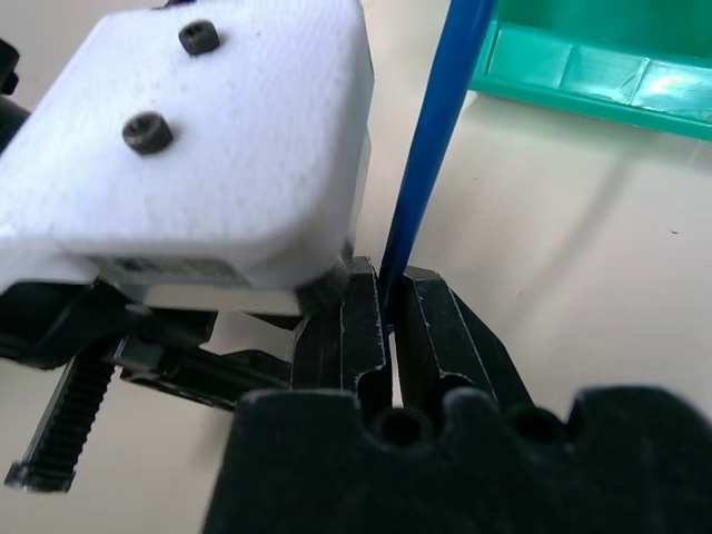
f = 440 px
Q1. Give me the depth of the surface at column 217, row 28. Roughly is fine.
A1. 68 millimeters

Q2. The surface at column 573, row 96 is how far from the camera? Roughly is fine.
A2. 185 millimeters

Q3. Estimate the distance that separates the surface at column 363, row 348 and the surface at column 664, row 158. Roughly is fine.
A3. 203 millimeters

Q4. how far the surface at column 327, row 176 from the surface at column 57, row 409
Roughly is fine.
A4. 86 millimeters

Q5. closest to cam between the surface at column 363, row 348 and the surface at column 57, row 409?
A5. The surface at column 363, row 348

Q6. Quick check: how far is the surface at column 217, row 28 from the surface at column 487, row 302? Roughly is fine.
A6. 147 millimeters

